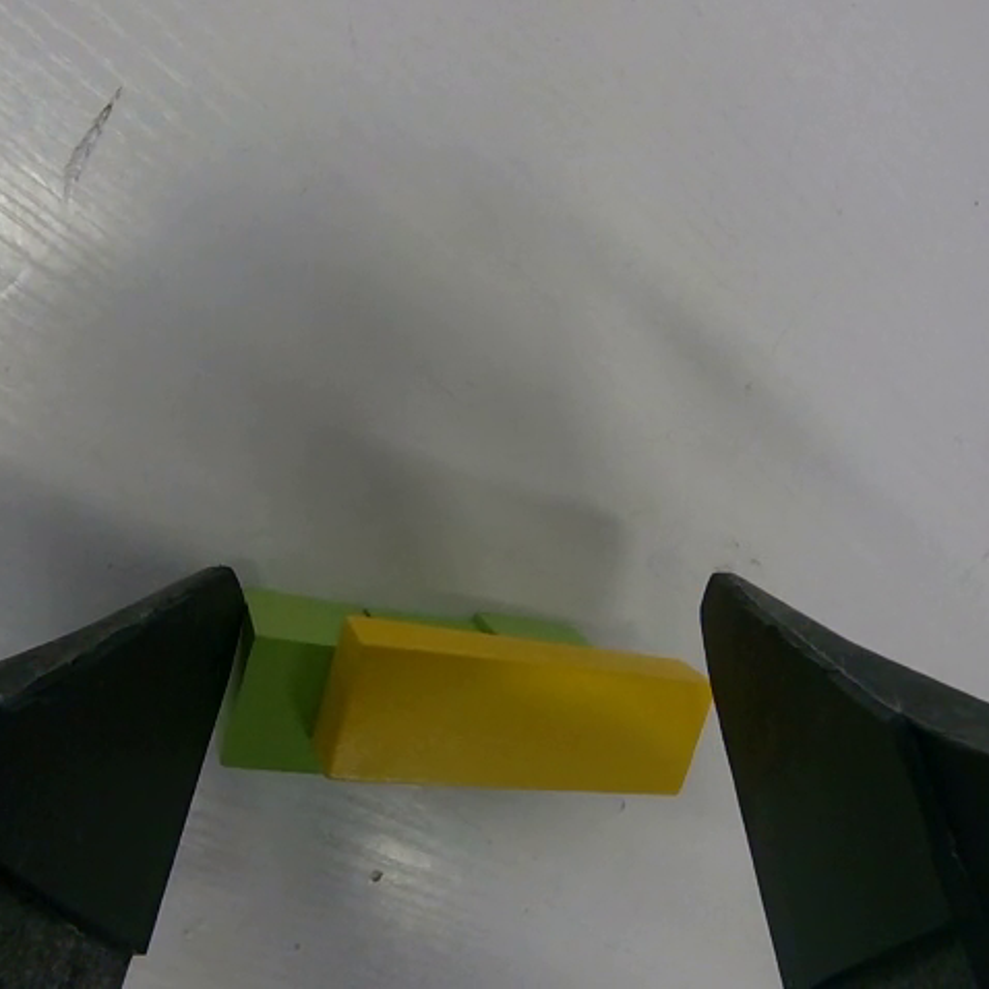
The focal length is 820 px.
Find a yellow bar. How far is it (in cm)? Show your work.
Location: (512, 716)
Opposite edges: (504, 787), (522, 639)
Apparent span = sqrt((522 - 504)^2 + (787 - 639)^2) = 149 px
Real span ≈ 2.7 cm
Depth = focal length * real span / apparent span = 820 * 2.7 / 149 = 14.9 cm
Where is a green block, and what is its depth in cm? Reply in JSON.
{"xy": [278, 700], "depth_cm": 14.4}
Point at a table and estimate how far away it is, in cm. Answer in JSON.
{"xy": [646, 245], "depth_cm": 17.9}
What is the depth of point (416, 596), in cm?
17.6
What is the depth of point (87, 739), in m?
0.097
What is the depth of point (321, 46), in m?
0.145
